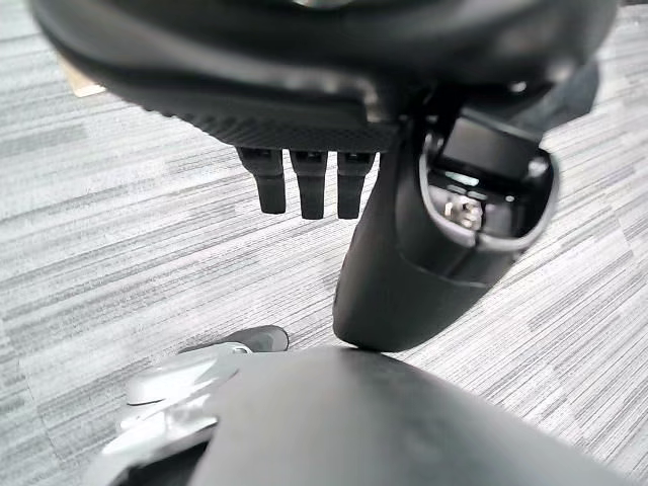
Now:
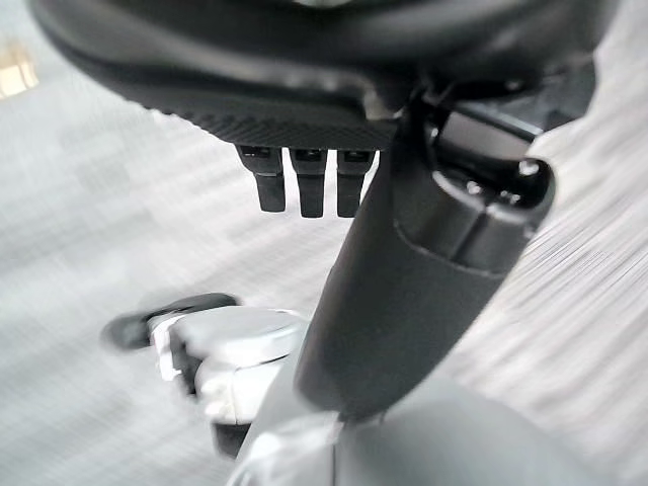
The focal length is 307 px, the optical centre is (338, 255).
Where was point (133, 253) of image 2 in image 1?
[242, 301]
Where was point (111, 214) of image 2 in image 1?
[222, 259]
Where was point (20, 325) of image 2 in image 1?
[129, 371]
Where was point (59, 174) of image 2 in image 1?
[168, 212]
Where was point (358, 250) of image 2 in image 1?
on the gripper
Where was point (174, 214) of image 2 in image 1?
[281, 263]
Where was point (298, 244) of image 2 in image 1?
hidden
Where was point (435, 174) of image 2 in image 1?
moved
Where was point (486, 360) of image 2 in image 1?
[542, 418]
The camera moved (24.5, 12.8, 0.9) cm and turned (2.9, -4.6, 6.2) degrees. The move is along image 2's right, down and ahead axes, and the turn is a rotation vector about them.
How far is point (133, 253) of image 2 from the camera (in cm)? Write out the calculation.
In image 1: (242, 301)
Lens distortion: small
With the camera's turn undone = (242, 301) rotated by (-2.9, 4.6, -6.2) degrees = (274, 325)
Parallax in x = 274 - 133 = 141 px
Pixels from centre = 274 - 338 = -64 px
Depth = (focal length * move right - pixels from centre * move ahead) / parallax = (307 * 24.5 - (-64) * 0.9) / 141 = (7521.5 - (-57.6)) / 141 = 7579.1 / 141 = 53.8 cm
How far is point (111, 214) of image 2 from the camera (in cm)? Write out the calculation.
In image 1: (222, 259)
Lens distortion: small
With the camera's turn undone = (222, 259) rotated by (-2.9, 4.6, -6.2) degrees = (251, 285)
Parallax in x = 251 - 111 = 140 px
Pixels from centre = 251 - 338 = -87 px
Depth = (focal length * move right - pixels from centre * move ahead) / parallax = (307 * 24.5 - (-87) * 0.9) / 140 = (7521.5 - (-78.3)) / 140 = 7599.8 / 140 = 54.3 cm
